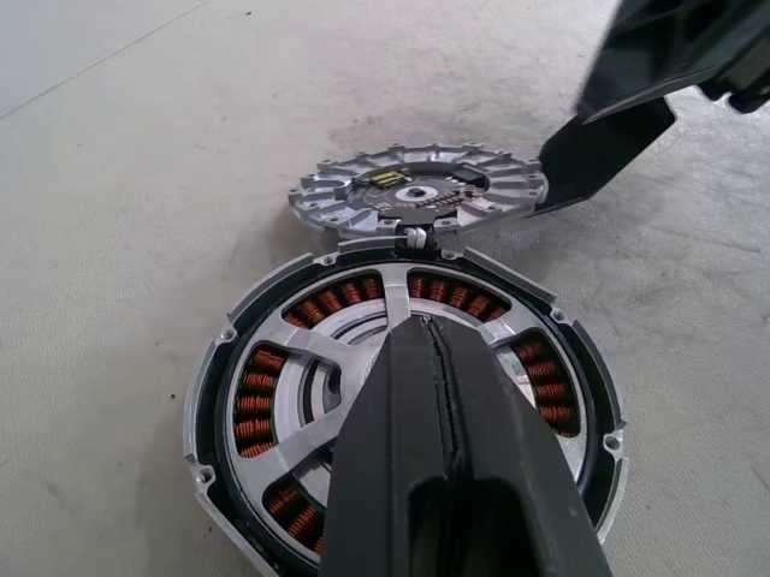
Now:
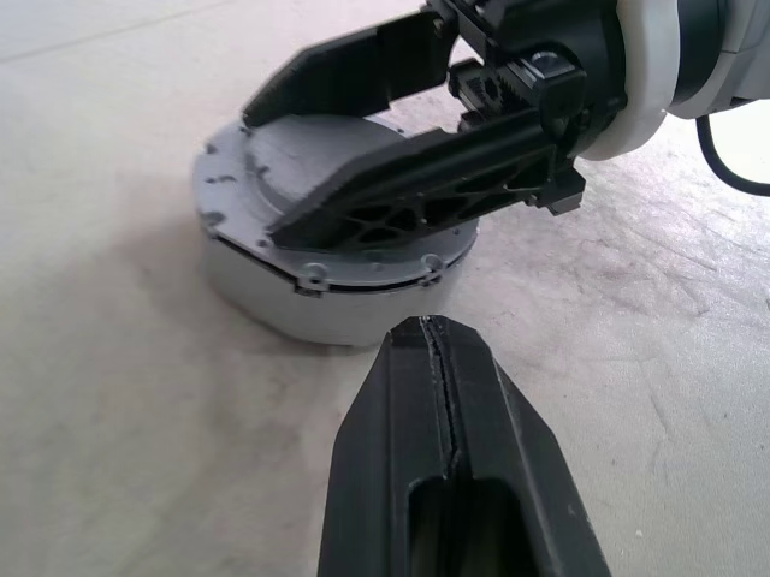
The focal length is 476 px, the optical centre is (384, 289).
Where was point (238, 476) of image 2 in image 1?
out of view
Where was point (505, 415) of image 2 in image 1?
on the gripper
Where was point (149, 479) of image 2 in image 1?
out of view
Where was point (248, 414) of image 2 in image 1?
out of view
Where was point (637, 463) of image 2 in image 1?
out of view
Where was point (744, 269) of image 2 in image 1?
out of view
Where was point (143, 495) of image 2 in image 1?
out of view
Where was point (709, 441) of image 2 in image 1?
out of view
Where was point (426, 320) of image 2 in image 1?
on the gripper
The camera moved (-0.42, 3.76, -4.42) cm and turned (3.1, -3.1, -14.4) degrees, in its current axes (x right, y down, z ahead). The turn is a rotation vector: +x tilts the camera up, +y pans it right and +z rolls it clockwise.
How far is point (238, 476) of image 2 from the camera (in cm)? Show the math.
In image 1: out of view, so can't triangulate
Depth ≈ 10.9 cm
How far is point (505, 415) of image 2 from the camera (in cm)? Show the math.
In image 1: it moves with the camera, so can't triangulate
Depth ≈ 6.4 cm
